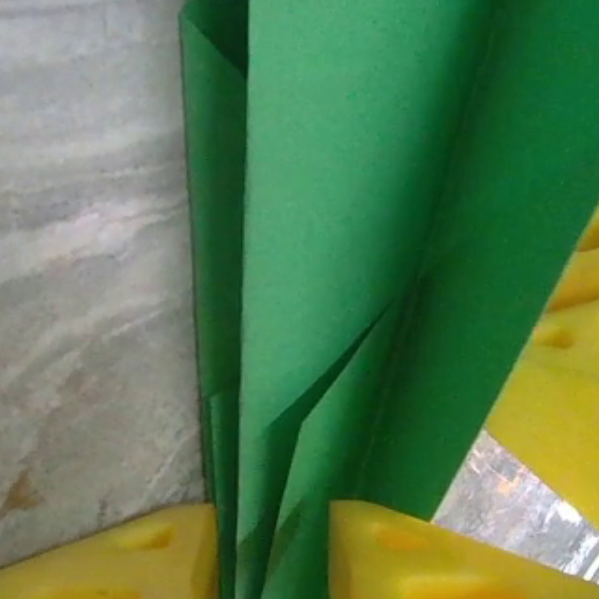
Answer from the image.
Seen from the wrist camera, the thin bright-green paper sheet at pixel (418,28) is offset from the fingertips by 16 millimetres to the right.
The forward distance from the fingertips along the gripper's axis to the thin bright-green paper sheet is 15 millimetres.
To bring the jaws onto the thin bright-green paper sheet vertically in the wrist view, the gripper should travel 61 millimetres up.
